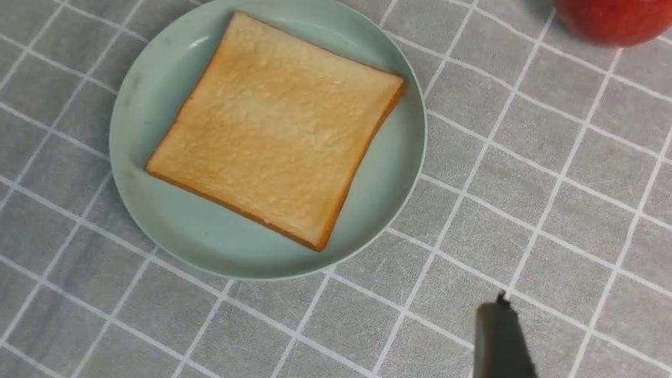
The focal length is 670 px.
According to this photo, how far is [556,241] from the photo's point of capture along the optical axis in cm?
39.3

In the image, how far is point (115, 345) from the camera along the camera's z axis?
38.1 cm

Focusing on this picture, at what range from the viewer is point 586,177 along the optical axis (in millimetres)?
406

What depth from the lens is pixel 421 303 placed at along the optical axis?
38.3cm

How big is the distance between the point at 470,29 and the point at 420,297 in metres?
0.178

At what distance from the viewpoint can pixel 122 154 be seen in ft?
1.330

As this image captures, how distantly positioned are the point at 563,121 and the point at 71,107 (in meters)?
0.306

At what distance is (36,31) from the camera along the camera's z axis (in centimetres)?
44.8

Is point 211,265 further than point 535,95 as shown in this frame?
No

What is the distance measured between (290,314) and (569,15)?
0.244m

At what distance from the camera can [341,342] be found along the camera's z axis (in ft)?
1.238

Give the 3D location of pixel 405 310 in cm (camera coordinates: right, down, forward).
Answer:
(3.9, 6.9, 38.2)

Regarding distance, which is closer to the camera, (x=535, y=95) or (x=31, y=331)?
(x=31, y=331)

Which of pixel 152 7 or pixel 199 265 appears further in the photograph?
pixel 152 7

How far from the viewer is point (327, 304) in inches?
15.17

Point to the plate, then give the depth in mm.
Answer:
(157, 80), 425 mm

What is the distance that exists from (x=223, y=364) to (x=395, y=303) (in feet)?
0.334

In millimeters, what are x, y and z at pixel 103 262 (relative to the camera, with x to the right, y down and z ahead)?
(-134, 42, 395)
